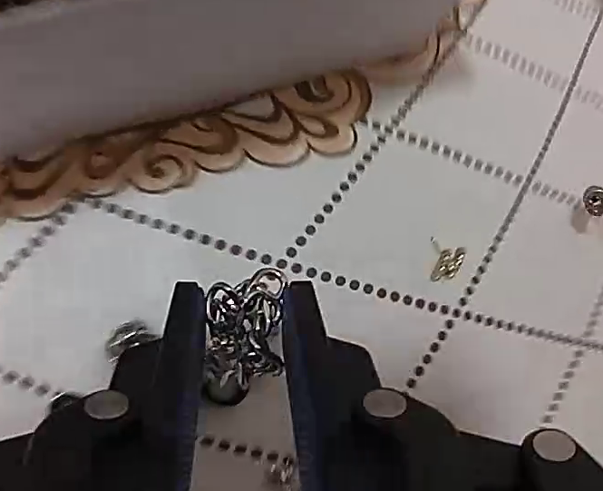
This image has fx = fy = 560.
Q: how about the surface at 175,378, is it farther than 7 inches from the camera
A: no
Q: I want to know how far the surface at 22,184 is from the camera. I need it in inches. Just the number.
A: 5.9
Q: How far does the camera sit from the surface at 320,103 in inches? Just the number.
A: 7.4
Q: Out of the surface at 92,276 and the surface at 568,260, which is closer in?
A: surface at 92,276
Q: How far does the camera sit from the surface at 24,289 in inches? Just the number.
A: 5.7
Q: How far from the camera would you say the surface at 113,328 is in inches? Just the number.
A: 5.9
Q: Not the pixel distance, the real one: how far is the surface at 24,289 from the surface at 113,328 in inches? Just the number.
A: 1.1
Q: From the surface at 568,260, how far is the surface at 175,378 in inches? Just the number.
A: 6.8
